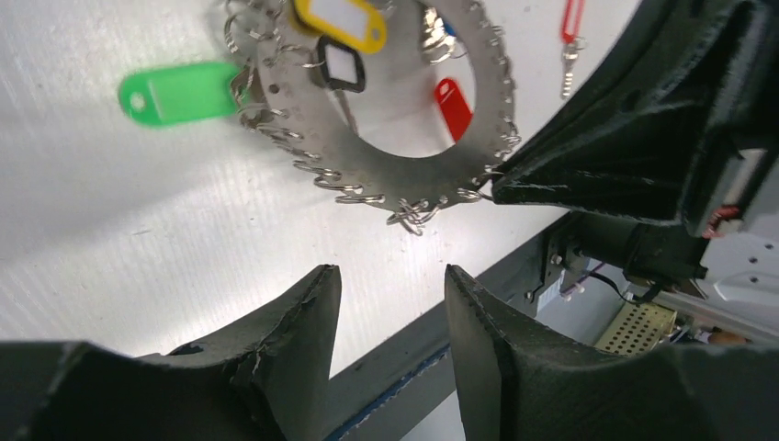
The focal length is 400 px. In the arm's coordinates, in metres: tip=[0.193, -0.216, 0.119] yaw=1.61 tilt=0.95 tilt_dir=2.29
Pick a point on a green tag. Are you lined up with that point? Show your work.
Green tag: at (179, 92)
Spot straight below the gripper: (261, 220)
Offset right in the picture ≈ -0.031 m
Offset up in the picture ≈ 0.064 m
Picture right, in the arm's axes = (cos(yaw), sin(yaw)) = (cos(1.61), sin(1.61)) = (-0.039, 0.999)
Picture up, in the arm's axes = (-sin(yaw), cos(yaw)) = (-0.999, -0.039)
Move = offset right × picture right + offset up × picture up = -0.031 × (-0.039, 0.999) + 0.064 × (-0.999, -0.039) = (-0.063, -0.033) m
New position = tip + move = (0.193, -0.216) + (-0.063, -0.033) = (0.130, -0.249) m
Length of the move = √((-0.063)² + (-0.033)²) = 0.071 m
Lined up (within 0.02 m)? 0.071 ≥ 0.02, so no
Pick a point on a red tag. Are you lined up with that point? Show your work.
Red tag: at (453, 106)
Spot straight below the gripper: (261, 220)
Offset right in the picture ≈ 0.136 m
Offset up in the picture ≈ 0.053 m
Picture right, in the arm's axes = (cos(yaw), sin(yaw)) = (cos(1.61), sin(1.61)) = (-0.039, 0.999)
Picture up, in the arm's axes = (-sin(yaw), cos(yaw)) = (-0.999, -0.039)
Move = offset right × picture right + offset up × picture up = 0.136 × (-0.039, 0.999) + 0.053 × (-0.999, -0.039) = (-0.058, 0.134) m
New position = tip + move = (0.193, -0.216) + (-0.058, 0.134) = (0.135, -0.082) m
Length of the move = √((-0.058)² + 0.134²) = 0.146 m
Lined up (within 0.02 m)? 0.146 ≥ 0.02, so no
